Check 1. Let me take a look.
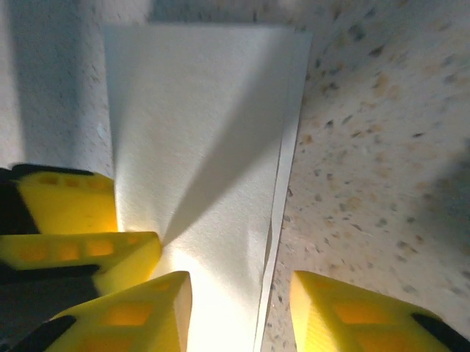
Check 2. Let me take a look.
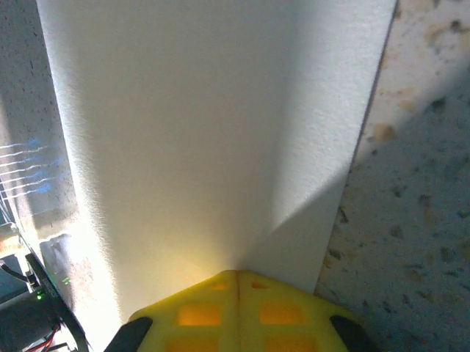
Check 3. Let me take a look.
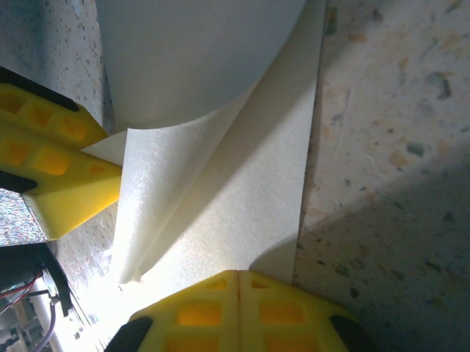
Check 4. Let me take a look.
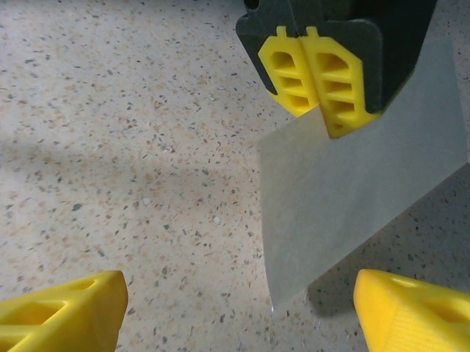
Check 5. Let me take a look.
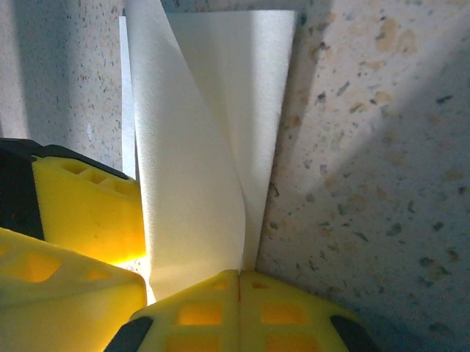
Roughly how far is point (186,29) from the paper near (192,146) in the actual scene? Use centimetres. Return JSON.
{"value_cm": 3.6}
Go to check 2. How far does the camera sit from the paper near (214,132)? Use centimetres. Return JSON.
{"value_cm": 8.0}
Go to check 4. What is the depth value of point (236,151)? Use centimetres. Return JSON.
{"value_cm": 18.3}
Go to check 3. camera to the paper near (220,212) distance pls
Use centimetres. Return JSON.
{"value_cm": 9.2}
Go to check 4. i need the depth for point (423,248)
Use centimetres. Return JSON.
{"value_cm": 18.5}
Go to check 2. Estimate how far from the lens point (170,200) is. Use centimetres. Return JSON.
{"value_cm": 10.6}
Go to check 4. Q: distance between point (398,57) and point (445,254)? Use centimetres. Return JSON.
{"value_cm": 15.7}
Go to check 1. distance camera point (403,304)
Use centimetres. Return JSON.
{"value_cm": 6.7}
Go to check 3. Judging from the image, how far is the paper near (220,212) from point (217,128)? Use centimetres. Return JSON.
{"value_cm": 2.9}
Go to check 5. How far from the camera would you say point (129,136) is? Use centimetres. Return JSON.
{"value_cm": 13.8}
